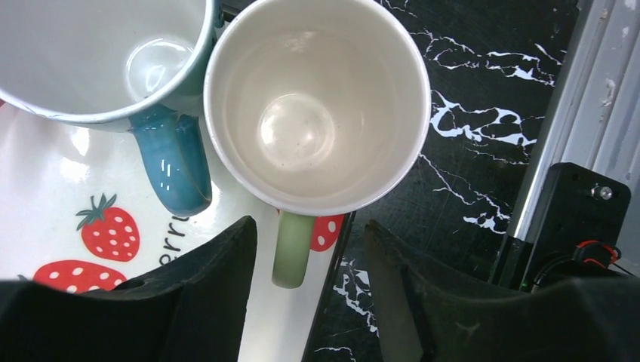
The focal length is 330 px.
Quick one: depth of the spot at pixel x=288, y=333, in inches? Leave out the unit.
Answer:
8.5
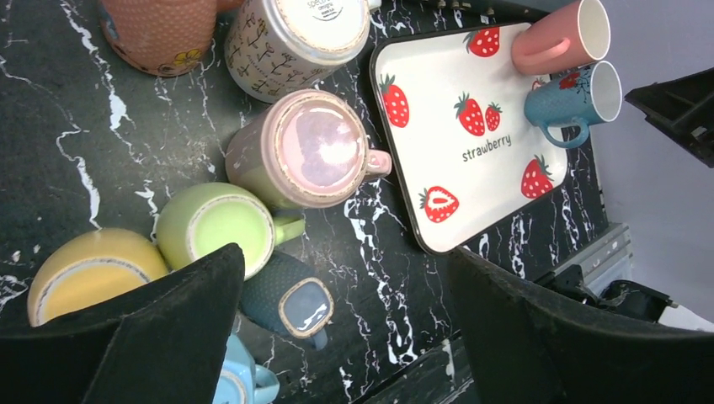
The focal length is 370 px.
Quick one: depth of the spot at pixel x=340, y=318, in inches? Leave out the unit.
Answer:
15.5
